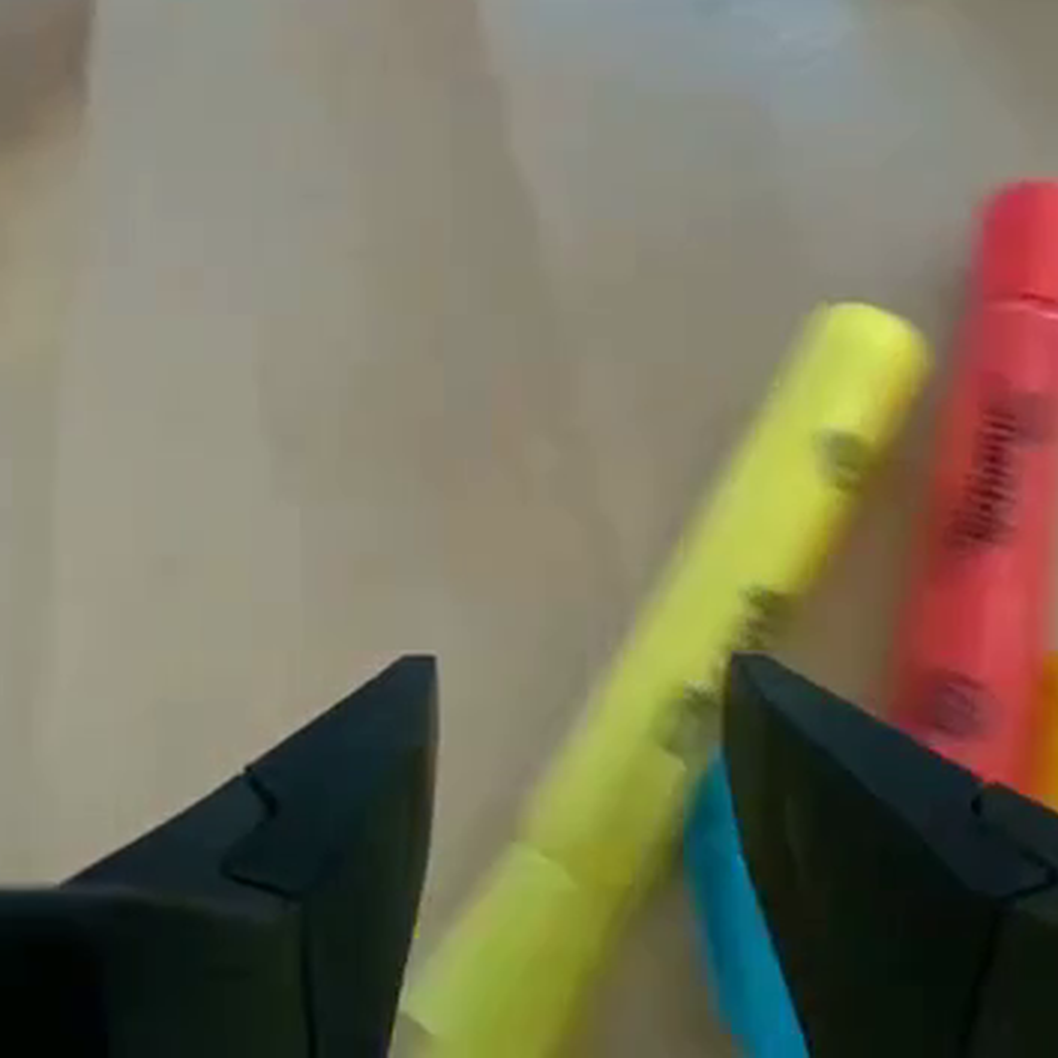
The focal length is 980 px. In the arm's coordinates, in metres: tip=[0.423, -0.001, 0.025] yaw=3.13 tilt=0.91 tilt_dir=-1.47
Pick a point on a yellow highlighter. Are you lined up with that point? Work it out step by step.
Yellow highlighter: at (735, 627)
Where the gripper would land, going straight down: (600, 747)
Gap right in the image ≈ 0.019 m
Gap up in the image ≈ 0.016 m
Image right, in the arm's axes = (cos(yaw), sin(yaw)) = (cos(3.13), sin(3.13)) = (-1.000, 0.012)
Image up, in the arm's axes = (-sin(yaw), cos(yaw)) = (-0.012, -1.000)
Move = gap right * image right + gap up * image up = 0.019 * (-1.000, 0.012) + 0.016 * (-0.012, -1.000) = (-0.019, -0.016) m
New position = tip + move = (0.423, -0.001) + (-0.019, -0.016) = (0.404, -0.017) m
Distance to move = sqrt((-0.019)^2 + (-0.016)^2) = 0.025 m
Lined up (within 0.02 m)? 0.025 >= 0.02, so no
